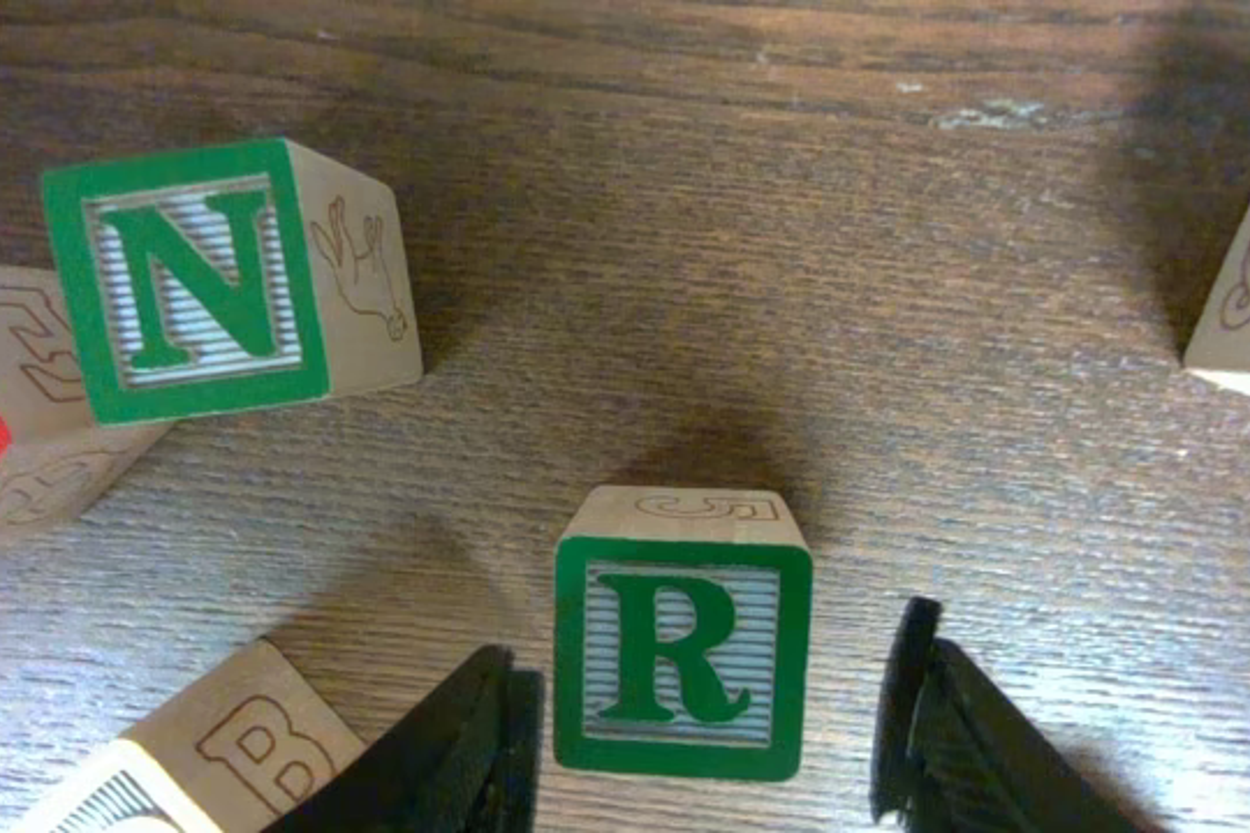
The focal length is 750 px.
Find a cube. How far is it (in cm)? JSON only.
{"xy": [28, 461], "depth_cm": 9.5}
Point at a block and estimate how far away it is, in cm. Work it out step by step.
Position in the image: (228, 251)
Opposite edges: (213, 146), (251, 407)
Span in pixels = sqrt((251 - 213)^2 + (407 - 146)^2) = 264 px
True span ≈ 3.0 cm
Distance = focal length * true span / span in pixels = 750 * 3.0 / 264 = 8.5 cm
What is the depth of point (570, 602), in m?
0.088
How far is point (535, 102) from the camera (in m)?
0.112
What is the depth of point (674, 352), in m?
0.116
